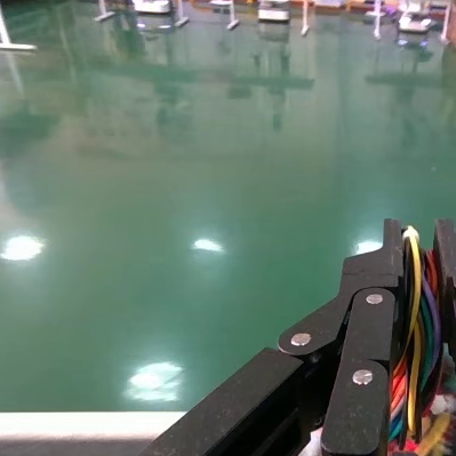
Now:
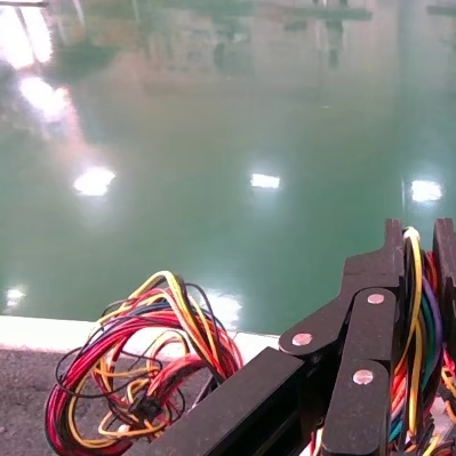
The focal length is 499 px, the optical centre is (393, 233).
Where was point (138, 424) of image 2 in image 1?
out of view
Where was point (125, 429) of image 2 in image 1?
out of view
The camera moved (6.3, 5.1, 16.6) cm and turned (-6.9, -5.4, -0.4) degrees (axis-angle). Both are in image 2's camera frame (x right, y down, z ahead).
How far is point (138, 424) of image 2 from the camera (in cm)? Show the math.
Same point in image 1: out of view, so can't triangulate
Depth ≈ 29.0 cm
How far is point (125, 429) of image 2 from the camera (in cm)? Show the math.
Same point in image 1: out of view, so can't triangulate
Depth ≈ 28.9 cm
